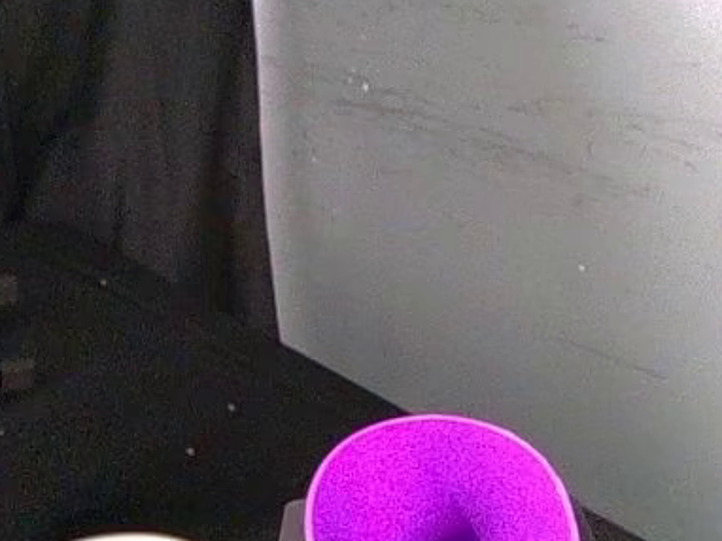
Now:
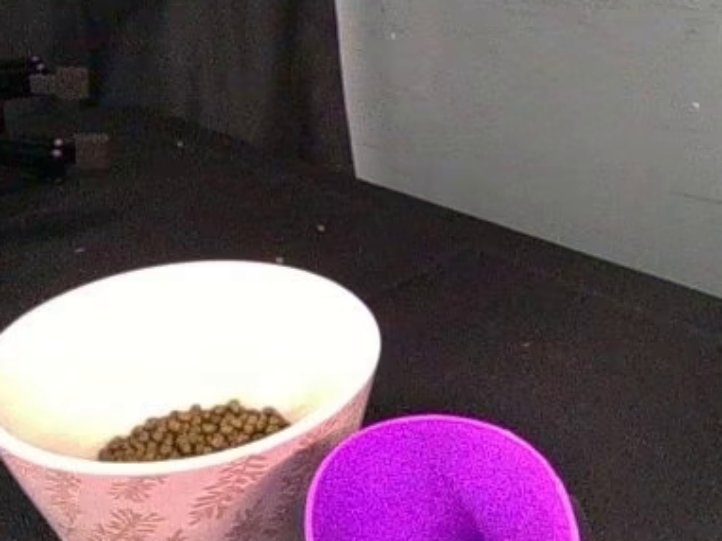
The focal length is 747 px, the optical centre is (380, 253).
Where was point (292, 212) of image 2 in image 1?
[206, 385]
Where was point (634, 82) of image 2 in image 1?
[529, 239]
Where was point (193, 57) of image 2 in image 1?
[120, 173]
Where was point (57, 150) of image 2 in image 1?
out of view
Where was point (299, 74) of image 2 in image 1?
[223, 194]
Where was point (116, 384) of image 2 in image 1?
out of view
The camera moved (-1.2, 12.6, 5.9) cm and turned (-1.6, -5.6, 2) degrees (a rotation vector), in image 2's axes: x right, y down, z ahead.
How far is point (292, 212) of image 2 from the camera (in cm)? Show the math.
Match in image 1: (206, 385)
Lens distortion: small
With the camera's turn undone = (206, 385) rotated by (1.6, 5.6, -2) degrees = (286, 366)
Shift in y = 366 - 212 = 154 px
Pixels from centre = 366 - 253 = 113 px
Depth = (focal length × move down - pixels from centre × move ahead) / shift = (747 × 12.6 - 113 × 5.9) / 154 = (9412.2 - 666.7) / 154 = 8745.5 / 154 = 56.8 cm
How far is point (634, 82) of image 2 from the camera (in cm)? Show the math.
Match in image 1: (529, 239)
Lens distortion: small
With the camera's turn undone = (529, 239) rotated by (1.6, 5.6, -2) degrees = (606, 211)
Shift in y = 211 - 82 = 129 px
Pixels from centre = 211 - 253 = -42 px
Depth = (focal length × move down - pixels from centre × move ahead) / shift = (747 × 12.6 - (-42) × 5.9) / 129 = (9412.2 - (-247.8)) / 129 = 9660 / 129 = 74.9 cm
